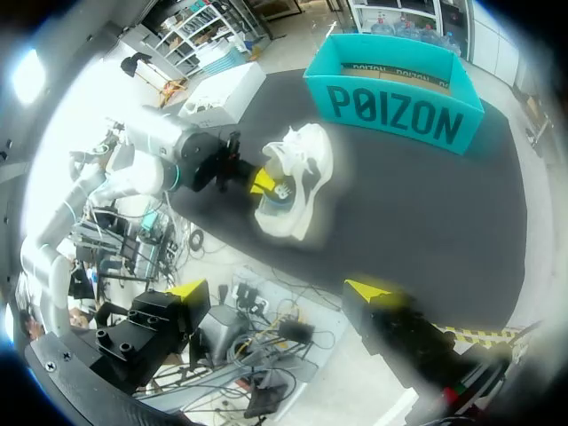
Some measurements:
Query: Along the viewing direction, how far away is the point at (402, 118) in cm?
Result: The camera is 30.3 centimetres from the point at (402, 118).
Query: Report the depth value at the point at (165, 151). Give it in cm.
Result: Somewhere near 30.8 centimetres.
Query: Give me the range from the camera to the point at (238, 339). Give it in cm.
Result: 94.9 centimetres from the camera.
